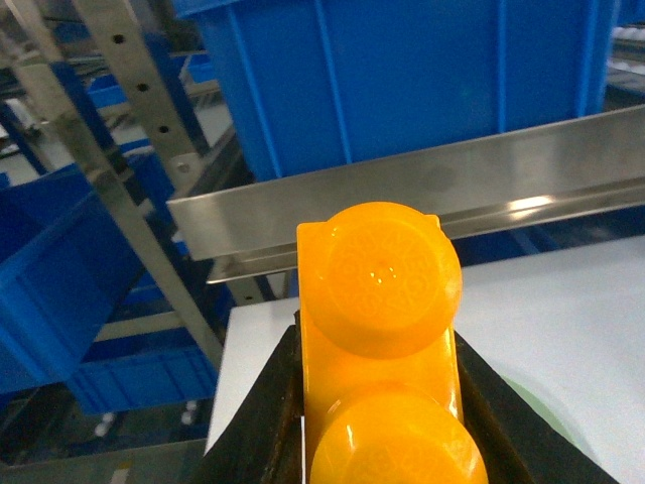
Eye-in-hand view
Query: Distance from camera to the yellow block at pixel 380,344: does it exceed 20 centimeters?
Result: No
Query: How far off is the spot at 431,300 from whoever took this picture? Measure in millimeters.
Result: 68 millimeters
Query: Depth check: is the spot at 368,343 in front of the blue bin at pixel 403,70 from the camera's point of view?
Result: Yes
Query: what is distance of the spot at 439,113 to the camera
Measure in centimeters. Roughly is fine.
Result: 35 centimeters
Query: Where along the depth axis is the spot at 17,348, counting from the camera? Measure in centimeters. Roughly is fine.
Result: 49 centimeters
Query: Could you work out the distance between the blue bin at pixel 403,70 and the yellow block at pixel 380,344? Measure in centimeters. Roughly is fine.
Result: 31 centimeters
